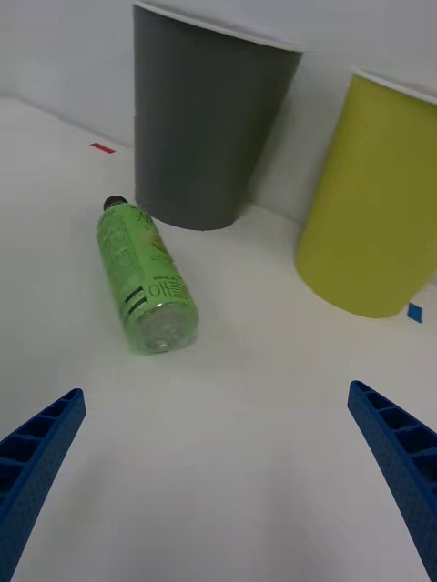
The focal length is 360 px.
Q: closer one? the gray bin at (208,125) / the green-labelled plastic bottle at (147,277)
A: The nearer one is the green-labelled plastic bottle.
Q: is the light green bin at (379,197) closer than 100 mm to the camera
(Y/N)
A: N
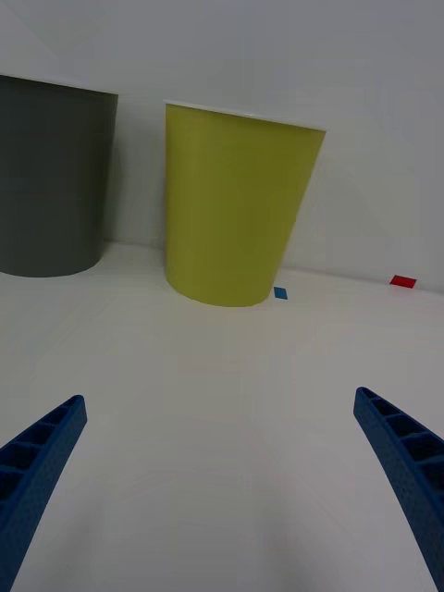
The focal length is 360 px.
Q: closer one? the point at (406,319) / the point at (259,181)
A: The nearer one is the point at (259,181).
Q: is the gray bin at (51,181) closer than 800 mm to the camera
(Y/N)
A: Y
